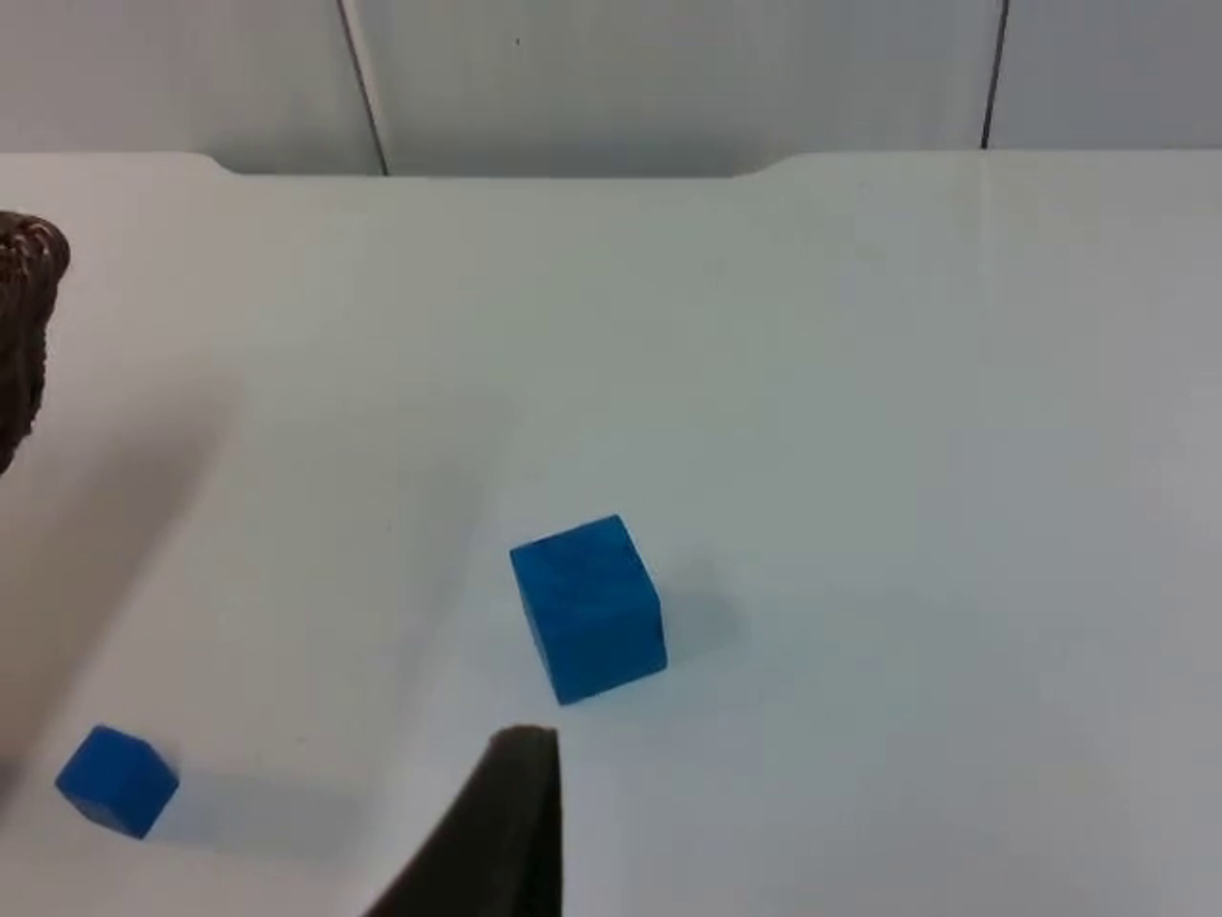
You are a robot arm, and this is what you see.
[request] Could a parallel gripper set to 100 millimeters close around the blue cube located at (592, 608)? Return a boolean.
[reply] true
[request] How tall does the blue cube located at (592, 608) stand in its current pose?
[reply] 50 millimeters
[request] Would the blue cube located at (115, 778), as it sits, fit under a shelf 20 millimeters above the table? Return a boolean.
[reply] false
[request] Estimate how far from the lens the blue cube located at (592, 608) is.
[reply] 455 millimeters
